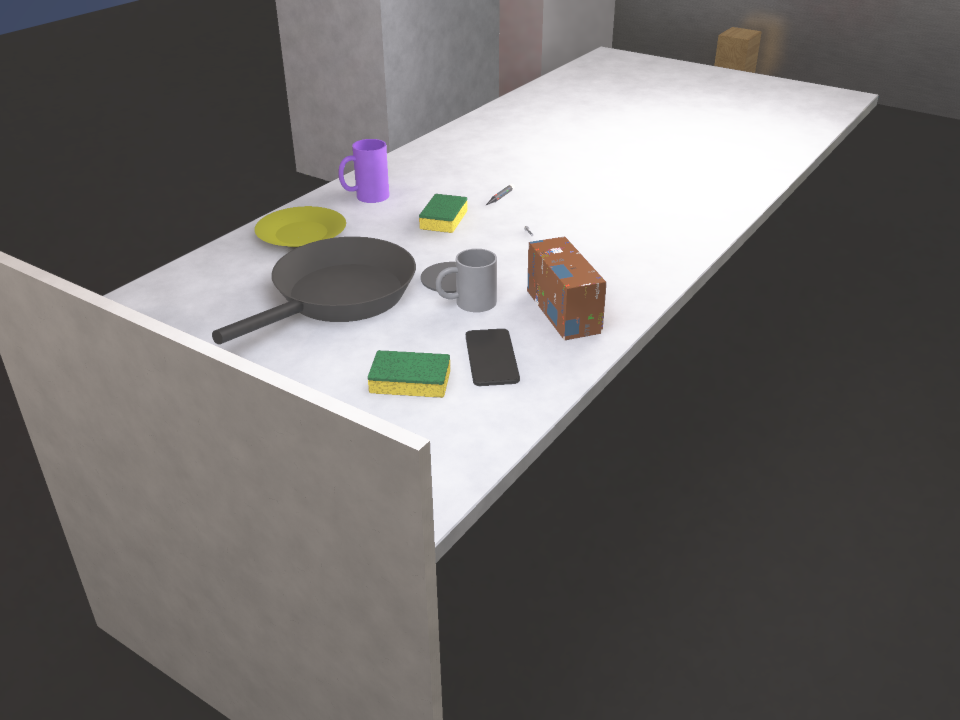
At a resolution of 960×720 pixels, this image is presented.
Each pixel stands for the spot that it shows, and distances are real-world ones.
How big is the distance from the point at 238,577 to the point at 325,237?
0.665m

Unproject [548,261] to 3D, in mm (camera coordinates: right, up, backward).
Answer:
(108, 155, -1462)

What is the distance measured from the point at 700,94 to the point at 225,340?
1575 mm

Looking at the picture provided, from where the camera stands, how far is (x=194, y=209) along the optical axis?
339.4 centimetres

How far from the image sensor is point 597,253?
1.684 meters

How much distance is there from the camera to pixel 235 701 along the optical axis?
158.6 cm

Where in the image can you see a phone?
(492, 357)

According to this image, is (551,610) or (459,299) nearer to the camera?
(459,299)

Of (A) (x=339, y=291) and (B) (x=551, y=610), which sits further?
(B) (x=551, y=610)

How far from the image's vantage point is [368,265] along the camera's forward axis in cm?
164.2

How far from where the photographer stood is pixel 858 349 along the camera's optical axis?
2608 mm

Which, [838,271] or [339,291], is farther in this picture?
[838,271]

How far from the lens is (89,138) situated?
3.992 meters

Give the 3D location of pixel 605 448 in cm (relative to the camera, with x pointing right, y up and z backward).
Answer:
(30.5, -21.5, -225.5)

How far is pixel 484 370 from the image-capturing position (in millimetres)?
1364

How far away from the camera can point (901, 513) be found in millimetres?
2063

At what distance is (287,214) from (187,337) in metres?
0.704

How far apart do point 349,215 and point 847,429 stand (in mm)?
1351

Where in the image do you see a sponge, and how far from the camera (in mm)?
(443, 213), 1756 mm
